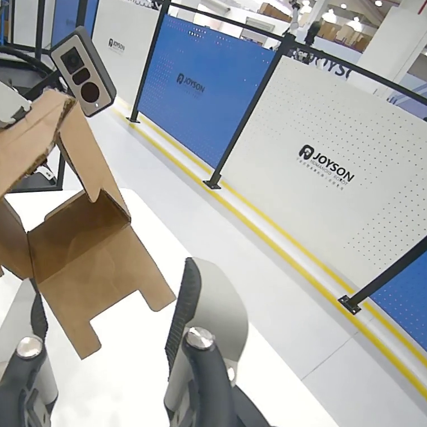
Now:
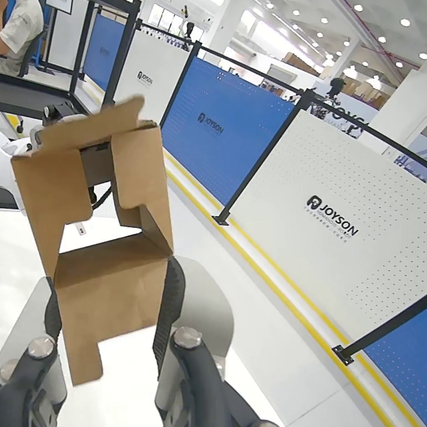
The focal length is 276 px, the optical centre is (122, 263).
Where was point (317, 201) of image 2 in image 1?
[309, 150]
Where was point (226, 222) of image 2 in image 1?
[218, 185]
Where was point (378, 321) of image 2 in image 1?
[383, 265]
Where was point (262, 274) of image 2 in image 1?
[261, 234]
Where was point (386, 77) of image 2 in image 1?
[366, 18]
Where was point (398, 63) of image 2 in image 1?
[377, 2]
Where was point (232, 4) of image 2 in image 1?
out of view
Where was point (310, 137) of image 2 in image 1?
[295, 84]
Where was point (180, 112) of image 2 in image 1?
[158, 76]
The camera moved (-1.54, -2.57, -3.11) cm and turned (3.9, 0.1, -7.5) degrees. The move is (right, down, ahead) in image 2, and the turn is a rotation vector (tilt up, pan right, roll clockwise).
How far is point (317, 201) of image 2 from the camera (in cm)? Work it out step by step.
In image 1: (309, 150)
Lens distortion: too large to triangulate
Depth by eye ≈ 159.8 cm
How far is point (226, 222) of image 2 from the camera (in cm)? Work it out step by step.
In image 1: (218, 185)
Lens distortion: small
With the camera's turn undone = (218, 185) rotated by (-3.9, -0.1, 7.5) degrees = (224, 218)
Shift in y = 218 - 222 = -4 px, too small to triangulate
Depth by eye ≈ 203.9 cm
